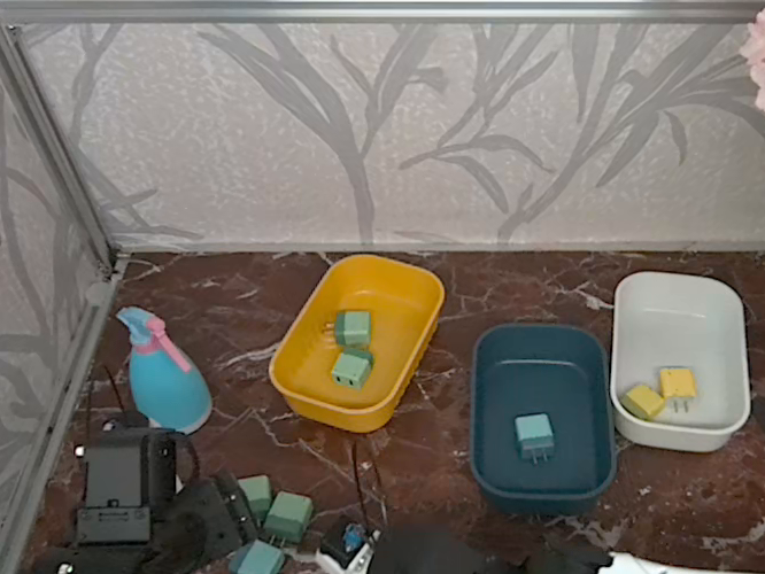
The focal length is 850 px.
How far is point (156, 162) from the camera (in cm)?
115.2
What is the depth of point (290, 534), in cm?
92.9
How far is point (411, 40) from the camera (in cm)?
102.3
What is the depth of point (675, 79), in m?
1.070
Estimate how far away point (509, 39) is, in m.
1.027
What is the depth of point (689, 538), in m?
0.951
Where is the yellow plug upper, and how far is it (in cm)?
(679, 386), 105.1 cm
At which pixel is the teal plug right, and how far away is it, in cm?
(534, 435), 99.9 cm
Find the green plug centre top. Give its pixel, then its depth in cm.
(350, 369), 106.4 cm
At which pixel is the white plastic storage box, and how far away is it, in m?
(659, 323), 1.095 m
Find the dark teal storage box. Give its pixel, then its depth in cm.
(542, 409), 102.0 cm
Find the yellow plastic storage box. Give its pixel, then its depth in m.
(346, 359), 1.080 m
